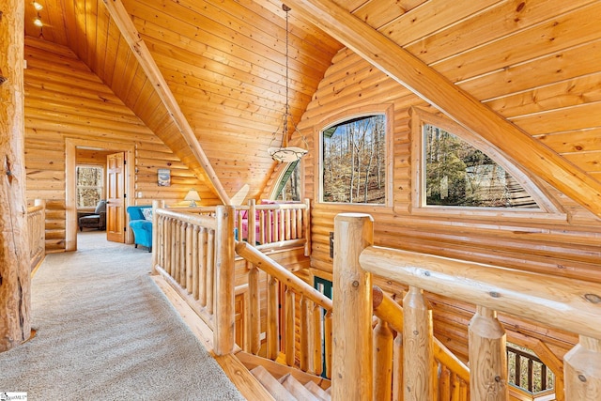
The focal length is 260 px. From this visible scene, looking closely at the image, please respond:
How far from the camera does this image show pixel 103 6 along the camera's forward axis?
301 centimetres

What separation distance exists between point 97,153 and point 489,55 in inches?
385

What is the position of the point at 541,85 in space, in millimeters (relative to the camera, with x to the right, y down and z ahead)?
(1534, -729, 1671)

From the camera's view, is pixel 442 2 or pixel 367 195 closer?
pixel 442 2

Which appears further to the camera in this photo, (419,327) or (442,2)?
(442,2)

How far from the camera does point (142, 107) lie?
15.6 ft

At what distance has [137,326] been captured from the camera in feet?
6.69

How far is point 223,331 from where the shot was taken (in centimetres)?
171

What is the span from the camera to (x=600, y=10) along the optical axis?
1.30 meters

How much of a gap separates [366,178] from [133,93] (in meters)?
4.23

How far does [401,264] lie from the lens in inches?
26.4

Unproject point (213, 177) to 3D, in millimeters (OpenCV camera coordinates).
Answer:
(-1696, -440, 5125)

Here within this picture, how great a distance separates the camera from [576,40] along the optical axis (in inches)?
55.7

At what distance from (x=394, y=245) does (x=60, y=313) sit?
12.6 feet

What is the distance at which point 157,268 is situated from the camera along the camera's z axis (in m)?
3.18

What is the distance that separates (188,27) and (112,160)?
12.7 feet

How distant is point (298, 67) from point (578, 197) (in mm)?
3875

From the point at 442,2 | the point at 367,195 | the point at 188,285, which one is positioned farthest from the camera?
the point at 367,195

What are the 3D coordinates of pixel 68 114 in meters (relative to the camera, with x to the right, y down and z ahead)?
(-4.16, -1.55, 4.70)

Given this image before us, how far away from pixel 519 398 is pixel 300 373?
256cm

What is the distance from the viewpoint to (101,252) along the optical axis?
4.69 metres

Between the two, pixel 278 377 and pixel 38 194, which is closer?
pixel 278 377

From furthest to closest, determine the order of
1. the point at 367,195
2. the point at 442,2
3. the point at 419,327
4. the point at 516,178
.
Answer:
the point at 367,195 → the point at 516,178 → the point at 442,2 → the point at 419,327
